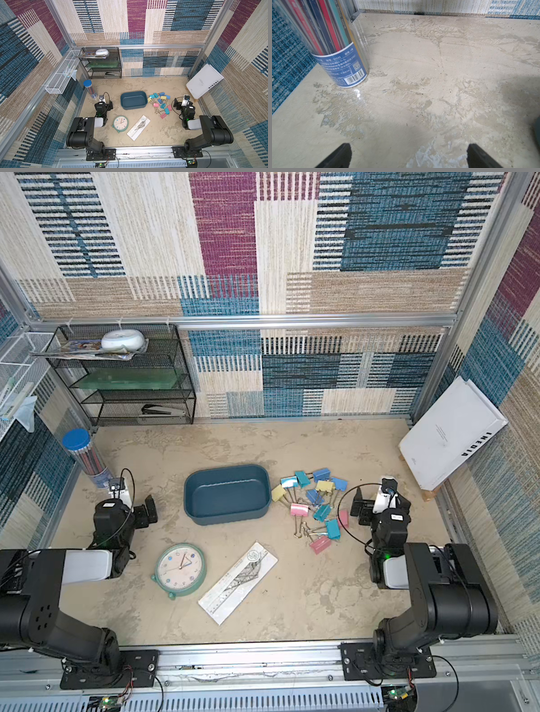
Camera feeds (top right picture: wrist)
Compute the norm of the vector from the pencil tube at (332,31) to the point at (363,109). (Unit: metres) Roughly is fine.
0.11 meters
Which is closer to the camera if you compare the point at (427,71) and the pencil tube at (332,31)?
the pencil tube at (332,31)
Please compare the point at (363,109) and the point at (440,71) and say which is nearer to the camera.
the point at (363,109)
